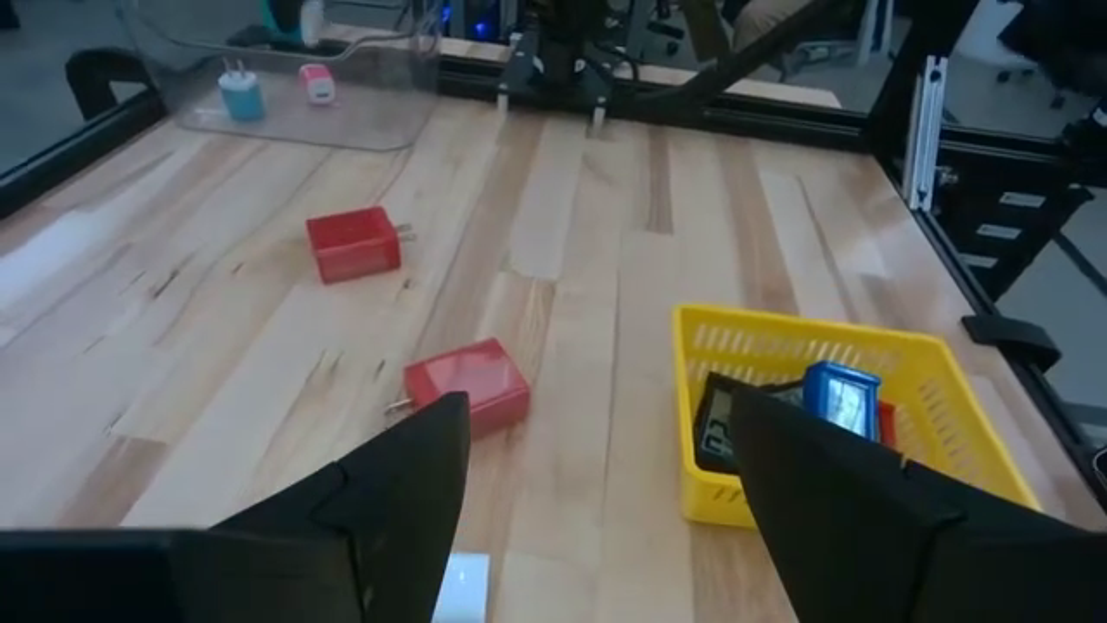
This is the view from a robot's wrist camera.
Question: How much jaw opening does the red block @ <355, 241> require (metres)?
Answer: Close to 0.055 metres.

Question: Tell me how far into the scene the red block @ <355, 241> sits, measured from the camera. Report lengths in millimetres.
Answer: Around 383 millimetres.

